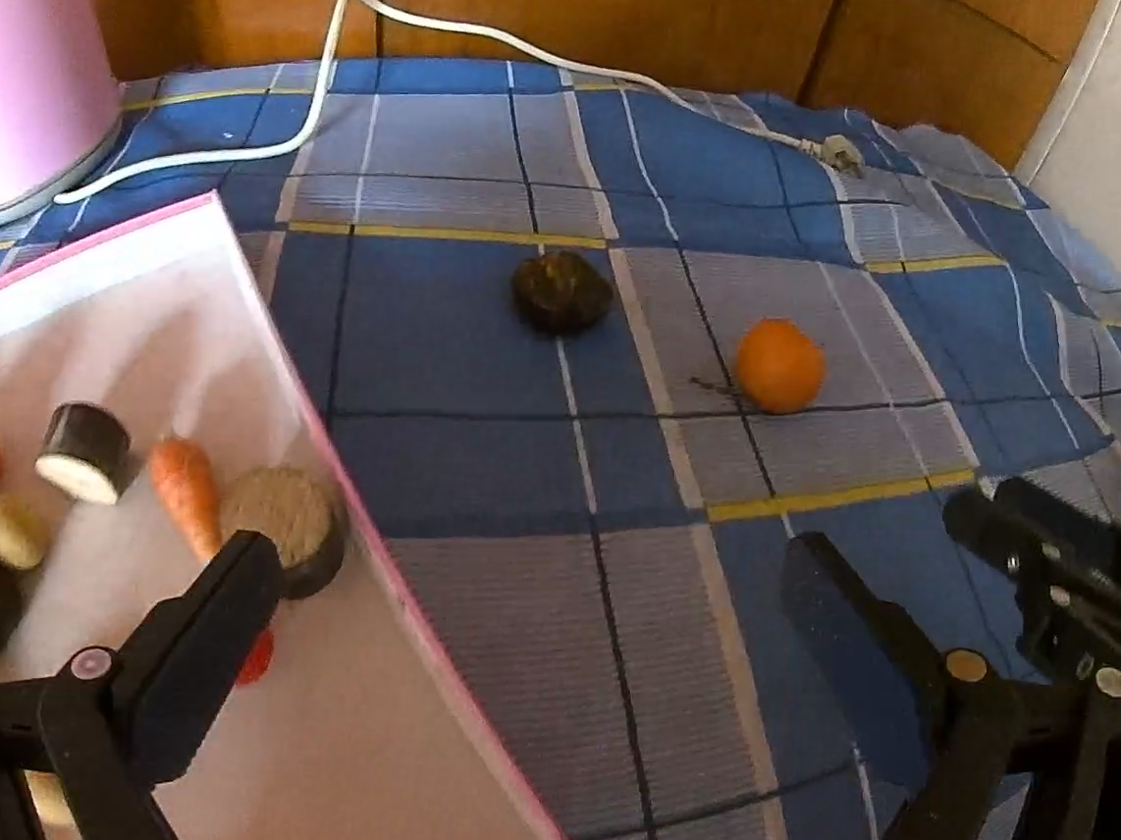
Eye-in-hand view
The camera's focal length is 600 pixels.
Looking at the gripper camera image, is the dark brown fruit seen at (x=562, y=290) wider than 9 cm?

No.

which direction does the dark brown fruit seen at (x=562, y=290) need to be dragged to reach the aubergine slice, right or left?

Left.

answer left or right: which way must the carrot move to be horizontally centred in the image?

Right.

